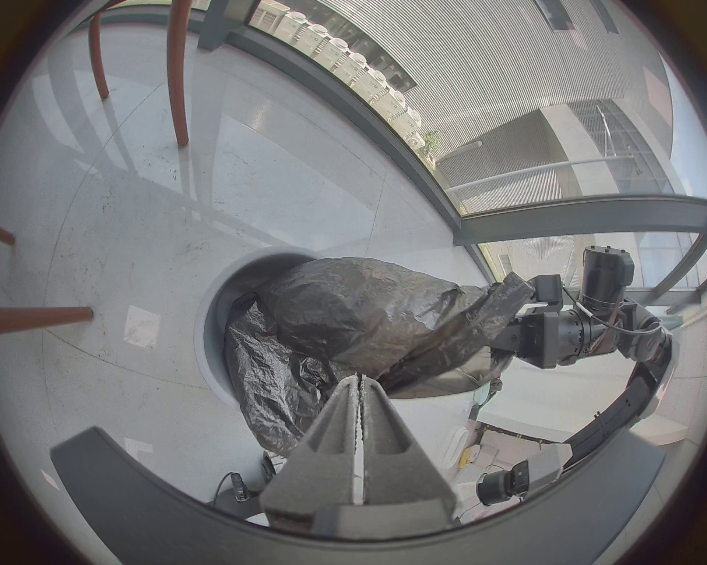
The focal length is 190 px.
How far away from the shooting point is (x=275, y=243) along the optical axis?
443 millimetres
